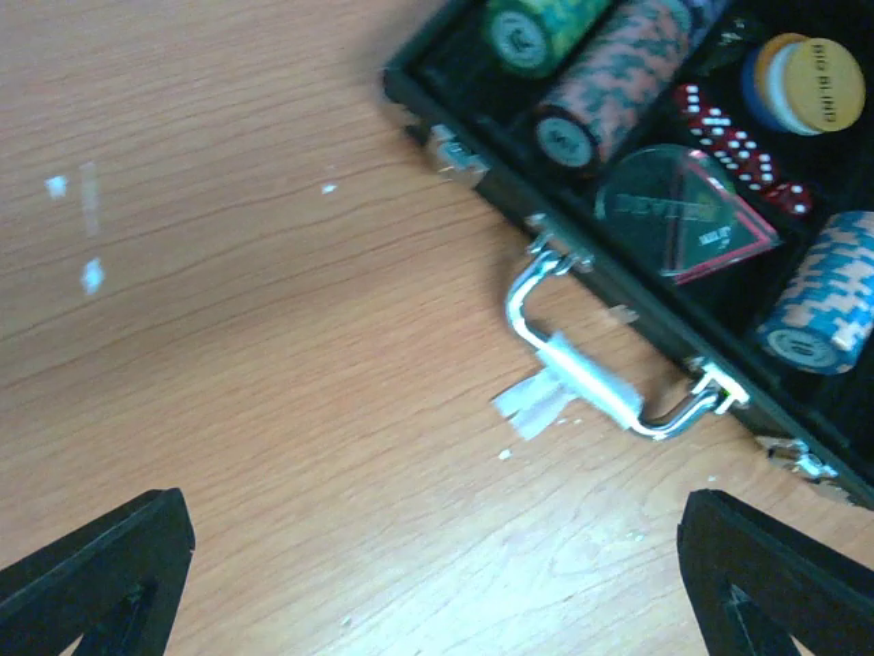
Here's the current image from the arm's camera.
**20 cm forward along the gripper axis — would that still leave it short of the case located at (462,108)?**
Nope

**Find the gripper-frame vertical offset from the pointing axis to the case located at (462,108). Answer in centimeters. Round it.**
For the arm to point straight at the case located at (462,108), its up/down shift in the gripper's own frame is 6 cm up.

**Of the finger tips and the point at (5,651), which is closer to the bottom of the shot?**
The point at (5,651) is nearer the bottom of the shot than the finger tips.

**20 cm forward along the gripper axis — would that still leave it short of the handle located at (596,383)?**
Nope

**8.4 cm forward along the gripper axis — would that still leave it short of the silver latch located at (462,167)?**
Yep

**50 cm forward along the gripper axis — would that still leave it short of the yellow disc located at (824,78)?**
Nope

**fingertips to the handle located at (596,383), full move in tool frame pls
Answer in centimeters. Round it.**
The fingertips will meet the handle located at (596,383) after a gripper-frame move of 7 cm right, 5 cm down and 13 cm forward.

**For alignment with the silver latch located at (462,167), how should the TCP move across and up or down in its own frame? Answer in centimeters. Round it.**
Move the gripper 1 cm right and 4 cm up.

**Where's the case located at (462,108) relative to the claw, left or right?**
Pretty sure it's right.

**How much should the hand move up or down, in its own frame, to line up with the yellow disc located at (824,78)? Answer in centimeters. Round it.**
The gripper's vertical error to the yellow disc located at (824,78), expressed in its own frame, is 7 cm up.

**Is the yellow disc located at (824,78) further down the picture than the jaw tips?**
Nope.

